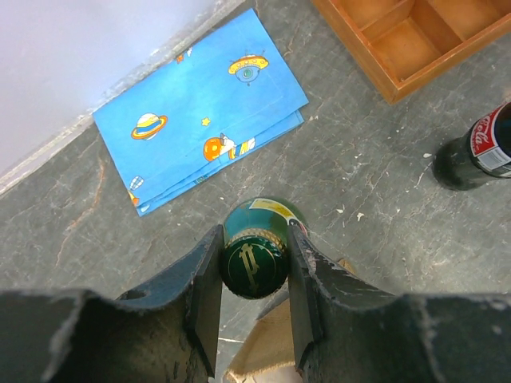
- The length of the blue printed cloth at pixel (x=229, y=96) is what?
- approximately 28.5 cm
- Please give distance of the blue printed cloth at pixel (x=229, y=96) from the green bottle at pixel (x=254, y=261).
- approximately 35.8 cm
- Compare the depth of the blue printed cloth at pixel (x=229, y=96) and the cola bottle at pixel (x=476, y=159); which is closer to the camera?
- the cola bottle
